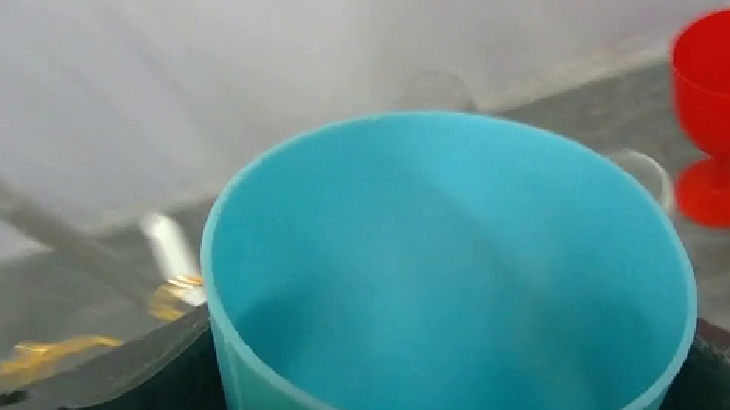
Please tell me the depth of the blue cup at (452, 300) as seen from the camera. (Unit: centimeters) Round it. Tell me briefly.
Approximately 15 cm.
